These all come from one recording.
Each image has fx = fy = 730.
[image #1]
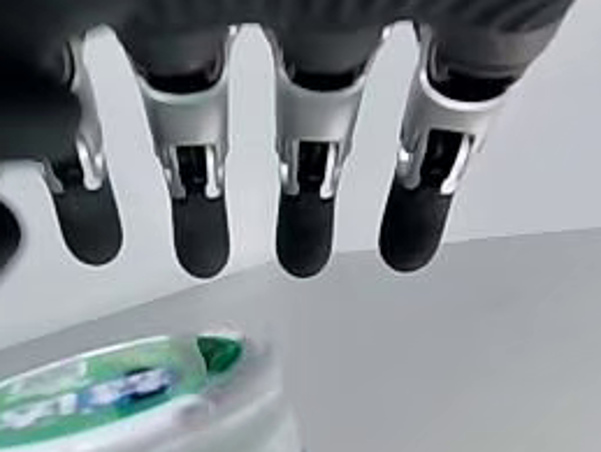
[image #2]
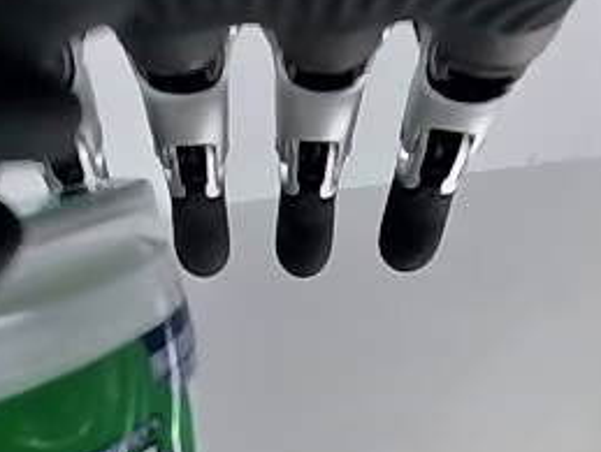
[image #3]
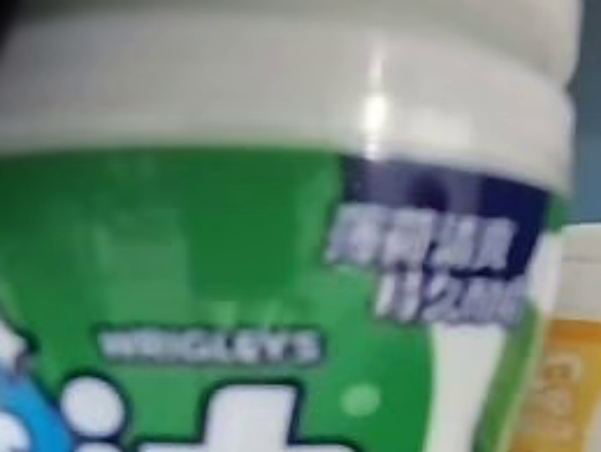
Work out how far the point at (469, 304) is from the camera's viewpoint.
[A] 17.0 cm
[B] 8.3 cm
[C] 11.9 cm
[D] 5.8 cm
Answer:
[D]
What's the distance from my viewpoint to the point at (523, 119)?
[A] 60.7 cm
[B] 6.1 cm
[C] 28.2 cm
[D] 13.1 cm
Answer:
[B]
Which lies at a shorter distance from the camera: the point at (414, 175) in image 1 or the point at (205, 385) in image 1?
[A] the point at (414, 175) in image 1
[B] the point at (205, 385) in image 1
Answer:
[B]
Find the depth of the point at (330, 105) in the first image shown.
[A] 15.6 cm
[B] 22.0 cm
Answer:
[A]
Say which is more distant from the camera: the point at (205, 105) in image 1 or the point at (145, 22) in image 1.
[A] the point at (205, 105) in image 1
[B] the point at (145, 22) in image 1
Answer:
[A]
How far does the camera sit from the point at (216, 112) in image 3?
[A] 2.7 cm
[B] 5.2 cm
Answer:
[B]
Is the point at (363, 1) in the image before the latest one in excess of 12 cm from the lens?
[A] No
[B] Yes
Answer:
[A]
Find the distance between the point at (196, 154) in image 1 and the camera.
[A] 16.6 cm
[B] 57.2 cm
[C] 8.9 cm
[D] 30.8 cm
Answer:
[A]
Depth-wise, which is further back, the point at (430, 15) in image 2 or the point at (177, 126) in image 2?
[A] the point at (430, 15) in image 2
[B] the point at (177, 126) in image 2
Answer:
[B]
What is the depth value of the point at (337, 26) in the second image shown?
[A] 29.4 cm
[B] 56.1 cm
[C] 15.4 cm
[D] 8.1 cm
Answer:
[D]
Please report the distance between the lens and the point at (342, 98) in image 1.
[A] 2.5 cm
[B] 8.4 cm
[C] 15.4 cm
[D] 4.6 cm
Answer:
[C]
